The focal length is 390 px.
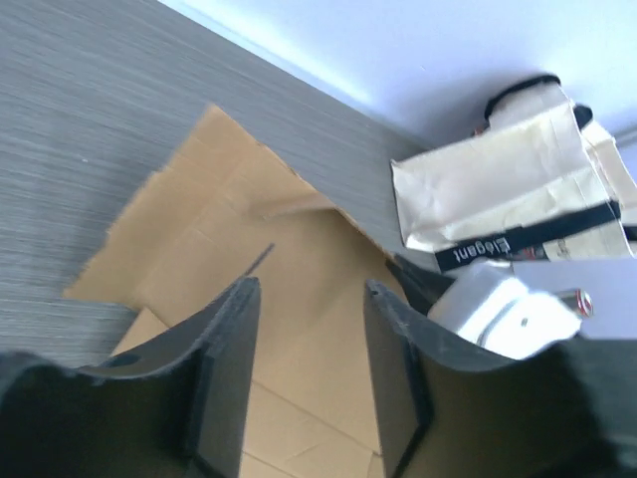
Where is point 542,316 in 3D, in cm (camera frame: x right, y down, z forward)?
(9.3, 3.1, 16.1)

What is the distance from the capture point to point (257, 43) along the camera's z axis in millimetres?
537

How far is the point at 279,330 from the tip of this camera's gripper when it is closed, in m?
0.26

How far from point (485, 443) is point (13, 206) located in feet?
1.19

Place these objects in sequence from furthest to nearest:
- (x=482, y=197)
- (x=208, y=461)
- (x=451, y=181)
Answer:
(x=451, y=181)
(x=482, y=197)
(x=208, y=461)

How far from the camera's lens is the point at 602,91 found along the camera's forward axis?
2.175 ft

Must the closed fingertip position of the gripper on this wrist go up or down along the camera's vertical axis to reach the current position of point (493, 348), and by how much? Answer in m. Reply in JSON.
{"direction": "down", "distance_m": 0.025}

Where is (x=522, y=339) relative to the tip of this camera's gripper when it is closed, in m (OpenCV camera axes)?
(0.088, 0.022, 0.012)

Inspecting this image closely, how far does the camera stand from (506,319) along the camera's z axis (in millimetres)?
157

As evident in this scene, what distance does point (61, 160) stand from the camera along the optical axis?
1.081ft

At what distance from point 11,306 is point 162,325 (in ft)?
0.35

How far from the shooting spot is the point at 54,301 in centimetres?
29.7

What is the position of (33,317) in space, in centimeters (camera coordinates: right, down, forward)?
(-21.1, 5.6, 28.5)

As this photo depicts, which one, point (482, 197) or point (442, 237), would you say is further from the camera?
point (442, 237)

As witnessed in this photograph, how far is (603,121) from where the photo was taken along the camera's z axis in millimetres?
738

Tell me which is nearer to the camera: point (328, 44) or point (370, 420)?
point (370, 420)

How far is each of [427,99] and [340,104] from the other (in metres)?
0.17

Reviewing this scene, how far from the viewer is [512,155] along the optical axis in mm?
548

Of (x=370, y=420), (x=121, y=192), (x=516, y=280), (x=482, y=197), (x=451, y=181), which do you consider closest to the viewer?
(x=516, y=280)

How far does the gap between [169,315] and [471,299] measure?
0.27 m

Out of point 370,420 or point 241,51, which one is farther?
point 241,51

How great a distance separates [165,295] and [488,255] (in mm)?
462

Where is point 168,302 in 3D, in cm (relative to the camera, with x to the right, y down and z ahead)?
(-13.2, 5.4, 34.2)

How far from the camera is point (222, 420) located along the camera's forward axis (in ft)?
0.28

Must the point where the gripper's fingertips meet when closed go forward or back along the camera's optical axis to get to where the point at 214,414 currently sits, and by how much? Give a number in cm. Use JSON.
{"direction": "back", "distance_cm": 7.1}

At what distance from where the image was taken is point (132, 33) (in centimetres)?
41.2

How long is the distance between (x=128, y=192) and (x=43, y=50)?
0.480 feet
